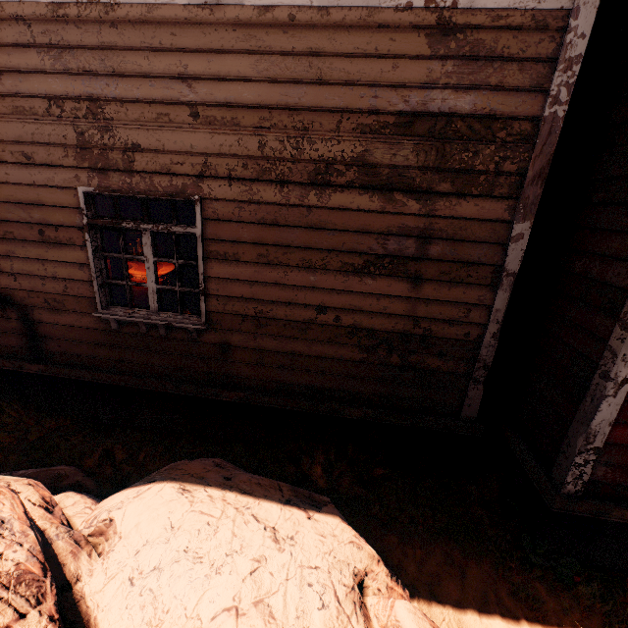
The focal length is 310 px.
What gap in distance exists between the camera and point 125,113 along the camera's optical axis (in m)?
3.20

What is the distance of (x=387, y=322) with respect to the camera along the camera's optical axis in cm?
355

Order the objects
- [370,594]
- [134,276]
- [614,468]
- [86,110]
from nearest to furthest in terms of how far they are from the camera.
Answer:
1. [370,594]
2. [614,468]
3. [86,110]
4. [134,276]

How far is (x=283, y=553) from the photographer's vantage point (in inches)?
91.0

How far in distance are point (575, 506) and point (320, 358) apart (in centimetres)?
275

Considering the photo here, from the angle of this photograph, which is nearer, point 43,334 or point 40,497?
point 40,497

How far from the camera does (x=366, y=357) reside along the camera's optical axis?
12.2ft

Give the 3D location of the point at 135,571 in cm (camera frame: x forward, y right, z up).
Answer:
(210, -119, -172)

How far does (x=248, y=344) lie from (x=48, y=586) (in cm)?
254

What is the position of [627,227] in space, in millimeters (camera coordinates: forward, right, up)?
(2508, 2504, 694)

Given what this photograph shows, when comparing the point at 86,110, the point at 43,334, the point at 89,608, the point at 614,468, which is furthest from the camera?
the point at 43,334

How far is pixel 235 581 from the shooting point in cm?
206

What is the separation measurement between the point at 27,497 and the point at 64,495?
21.9 inches

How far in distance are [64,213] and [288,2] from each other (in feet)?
10.5

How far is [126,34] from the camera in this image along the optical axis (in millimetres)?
2959

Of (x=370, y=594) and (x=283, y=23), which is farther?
(x=283, y=23)

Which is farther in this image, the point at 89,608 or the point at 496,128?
the point at 496,128

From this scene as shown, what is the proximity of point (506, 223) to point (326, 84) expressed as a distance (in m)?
2.16

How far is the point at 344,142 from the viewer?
3008 mm

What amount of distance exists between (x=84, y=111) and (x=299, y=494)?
446 cm

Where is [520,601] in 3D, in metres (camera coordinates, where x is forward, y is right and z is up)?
(2.96, 1.95, -2.71)

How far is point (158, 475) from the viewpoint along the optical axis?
311 cm

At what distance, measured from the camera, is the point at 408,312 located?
3.47 m
